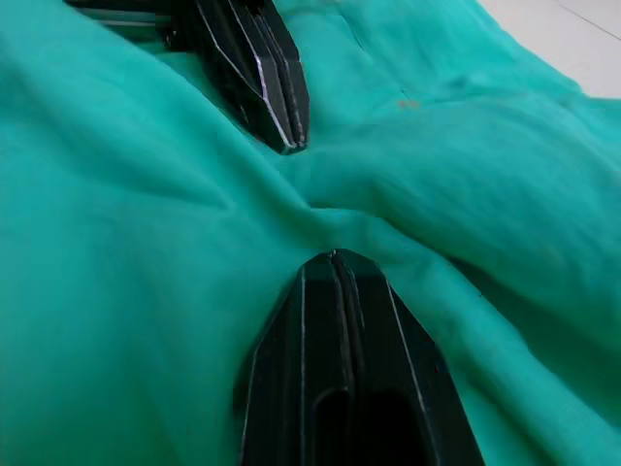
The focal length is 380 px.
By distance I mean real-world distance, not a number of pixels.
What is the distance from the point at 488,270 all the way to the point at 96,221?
0.091m

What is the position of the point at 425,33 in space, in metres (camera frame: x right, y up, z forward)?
(0.048, 0.080, 0.153)

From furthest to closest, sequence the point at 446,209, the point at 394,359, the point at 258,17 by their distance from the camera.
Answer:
1. the point at 258,17
2. the point at 446,209
3. the point at 394,359

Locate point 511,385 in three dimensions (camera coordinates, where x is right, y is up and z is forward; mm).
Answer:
(41, -31, 75)

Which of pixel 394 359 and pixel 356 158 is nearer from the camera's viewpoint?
pixel 394 359

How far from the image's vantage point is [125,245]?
0.280 feet

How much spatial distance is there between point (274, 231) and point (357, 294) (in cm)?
3.2

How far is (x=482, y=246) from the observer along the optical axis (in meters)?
0.084

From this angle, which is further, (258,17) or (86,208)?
(258,17)

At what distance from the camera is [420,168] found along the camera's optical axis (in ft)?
0.296

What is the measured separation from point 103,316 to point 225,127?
0.181ft

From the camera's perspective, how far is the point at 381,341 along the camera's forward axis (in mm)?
64

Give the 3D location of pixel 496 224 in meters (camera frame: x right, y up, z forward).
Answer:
(0.041, 0.001, 0.082)

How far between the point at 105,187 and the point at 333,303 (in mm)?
63

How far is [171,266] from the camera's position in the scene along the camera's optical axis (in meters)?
0.081

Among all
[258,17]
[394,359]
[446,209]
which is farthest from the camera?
[258,17]

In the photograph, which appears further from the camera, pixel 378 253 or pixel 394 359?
pixel 378 253

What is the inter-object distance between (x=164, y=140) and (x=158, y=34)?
63 millimetres

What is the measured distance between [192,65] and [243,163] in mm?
46

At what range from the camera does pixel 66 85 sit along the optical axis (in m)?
0.095

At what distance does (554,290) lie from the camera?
0.078m

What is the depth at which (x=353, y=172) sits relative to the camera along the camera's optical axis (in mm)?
98

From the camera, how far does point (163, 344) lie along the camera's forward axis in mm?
74
